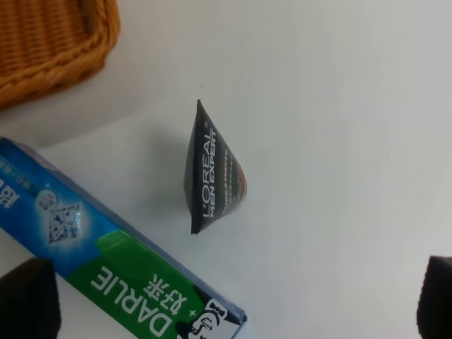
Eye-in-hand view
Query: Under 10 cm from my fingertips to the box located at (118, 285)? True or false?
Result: False
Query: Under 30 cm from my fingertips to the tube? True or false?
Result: True
